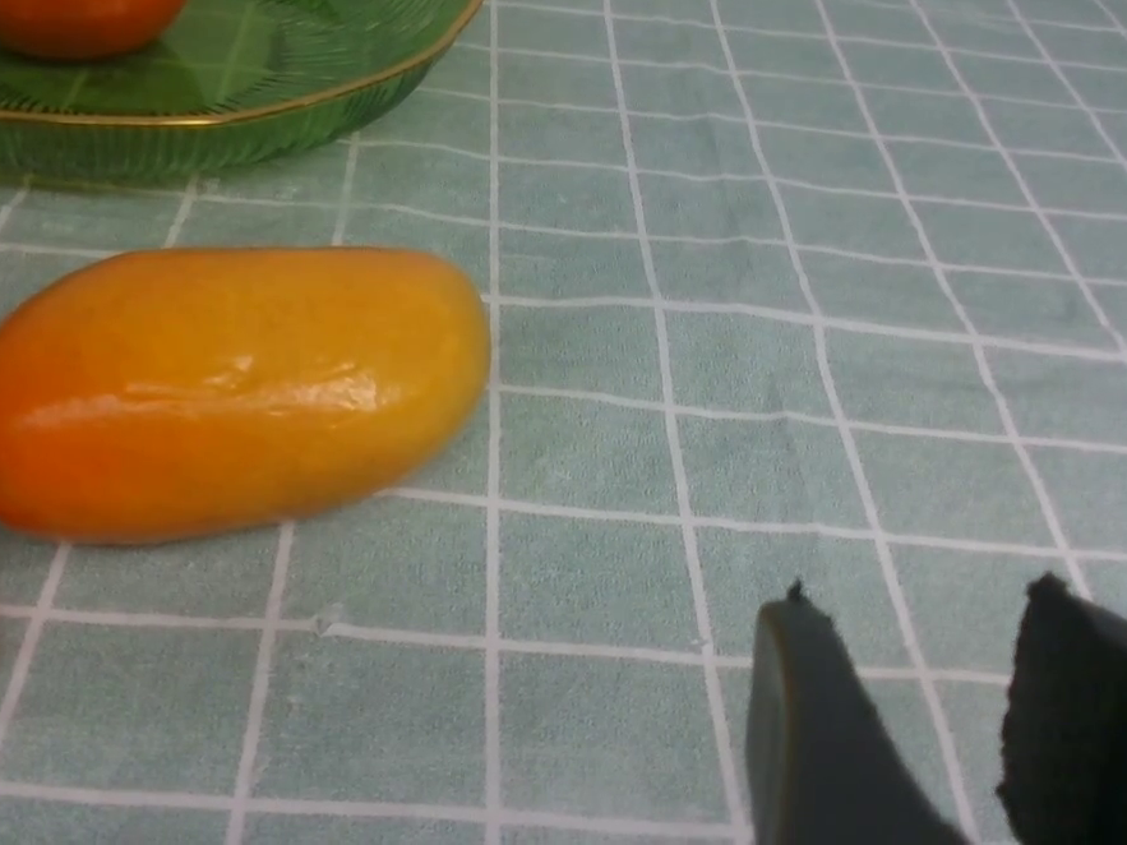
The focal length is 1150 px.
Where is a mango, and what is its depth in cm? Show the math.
Location: (207, 389)
Edge pixels: (216, 250), (221, 532)
Span in the image = sqrt((221 - 216)^2 + (532 - 250)^2) = 282 px
Real span ≈ 6.3 cm
Distance = focal length * real span / span in the image = 1150 * 6.3 / 282 = 25.7 cm
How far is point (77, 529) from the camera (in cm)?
23.7
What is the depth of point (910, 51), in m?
0.486
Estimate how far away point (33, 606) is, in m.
0.247
